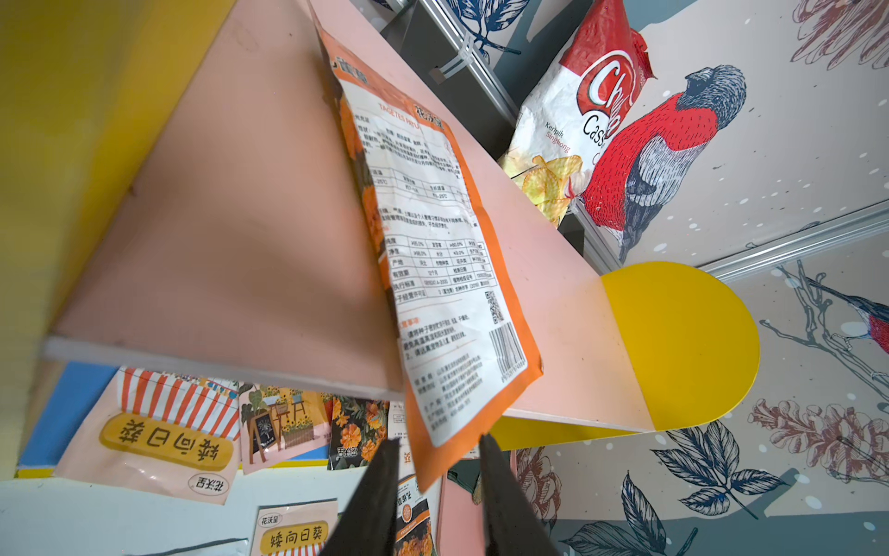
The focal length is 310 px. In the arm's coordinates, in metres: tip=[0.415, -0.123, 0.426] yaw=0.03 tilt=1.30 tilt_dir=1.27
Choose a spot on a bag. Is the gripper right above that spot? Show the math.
Bag: pixel (575, 109)
Where the gripper would land: (437, 448)
Offset right in the image ≈ 0.122 m
Offset up in the image ≈ 0.291 m
Image right, in the arm's axes = (cos(yaw), sin(yaw)) = (cos(0.03), sin(0.03)) = (1.000, 0.030)
Image up, in the arm's axes = (-sin(yaw), cos(yaw)) = (-0.030, 1.000)
Move = offset right * image right + offset up * image up = 0.122 * (1.000, 0.030) + 0.291 * (-0.030, 1.000) = (0.113, 0.295) m
Goal = tip + move = (0.415, -0.123) + (0.113, 0.295) = (0.528, 0.172) m
Distance to move = sqrt(0.113^2 + 0.295^2) = 0.316 m
Lined up (within 0.02 m)? 0.316 >= 0.02, so no
